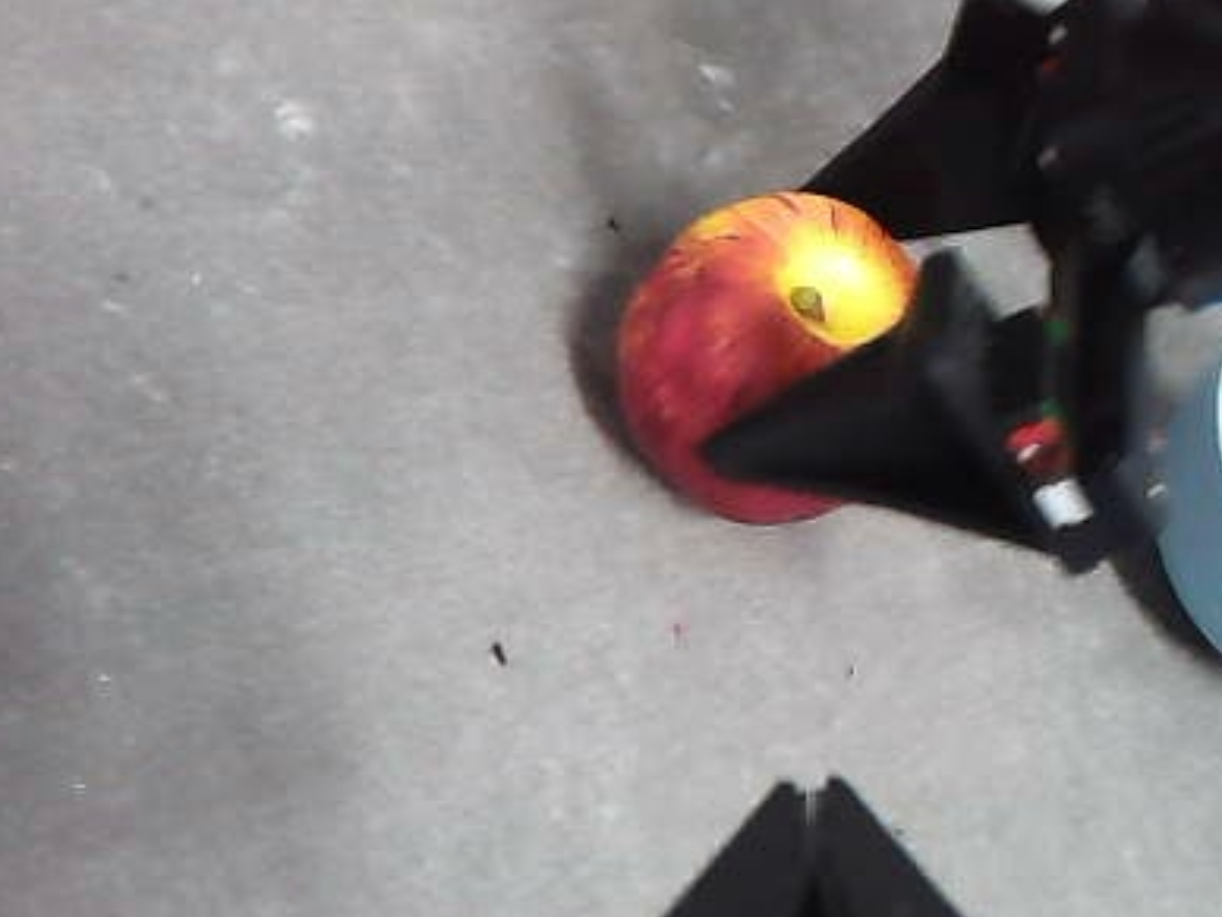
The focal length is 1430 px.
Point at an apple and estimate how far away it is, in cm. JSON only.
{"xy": [773, 285], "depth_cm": 31.2}
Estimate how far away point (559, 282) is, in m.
0.364
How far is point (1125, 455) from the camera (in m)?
0.278
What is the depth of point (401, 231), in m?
0.347
